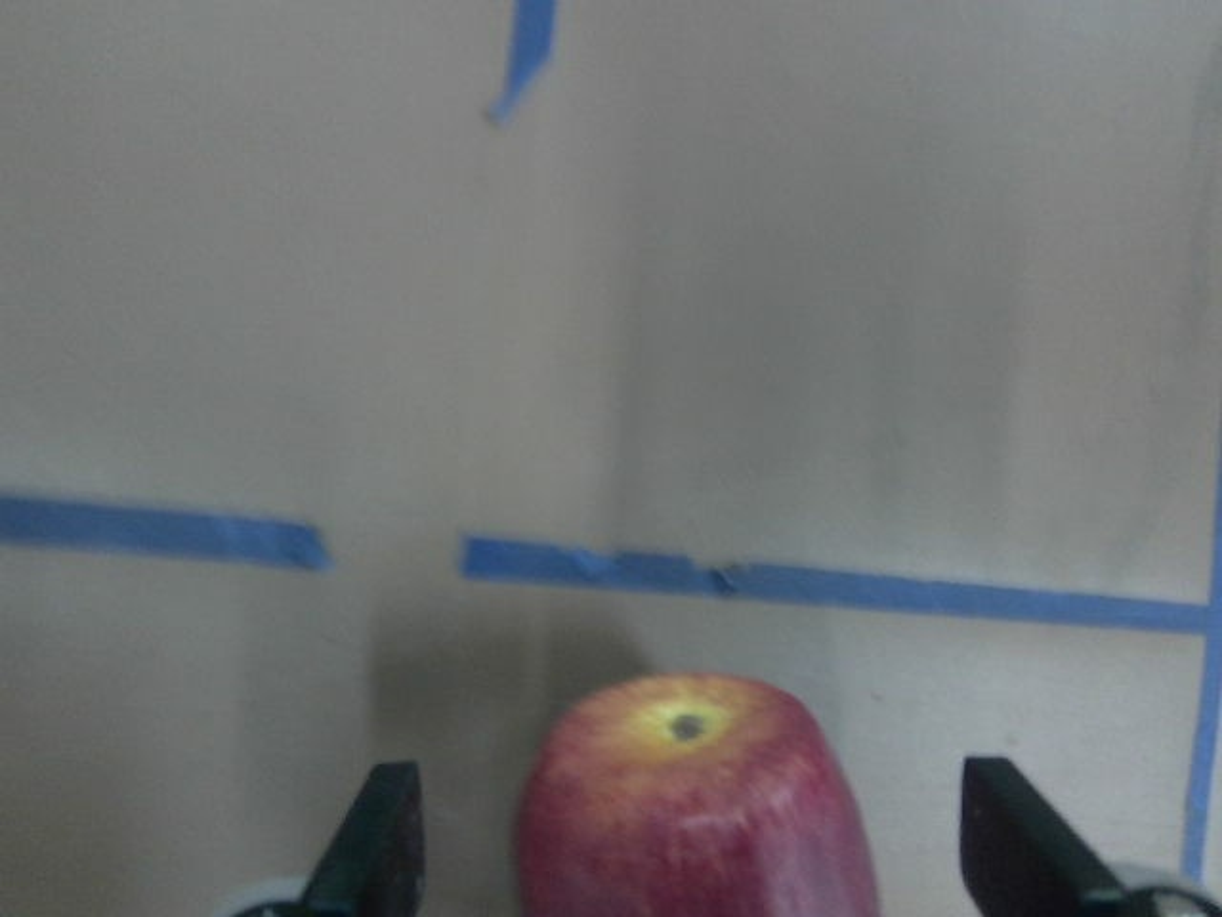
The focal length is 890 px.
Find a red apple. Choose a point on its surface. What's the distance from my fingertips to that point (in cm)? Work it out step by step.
Where the fingertips would meet: pixel (684, 779), depth ≈ 16.0 cm
Red apple: pixel (684, 793), depth ≈ 18.8 cm
Ahead = object depth - fingertip depth = 18.8 - 16.0 = 2.8 cm
Right of the fingertips ≈ 0.2 cm
Down from the fingertips ≈ 1.3 cm
Distance = sqrt(ahead^2 + right^2 + down^2) = sqrt(2.8^2 + 0.2^2 + 1.3^2) = 3.1 cm
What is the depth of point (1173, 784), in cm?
29.2
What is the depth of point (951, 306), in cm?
26.1
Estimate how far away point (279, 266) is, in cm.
20.5
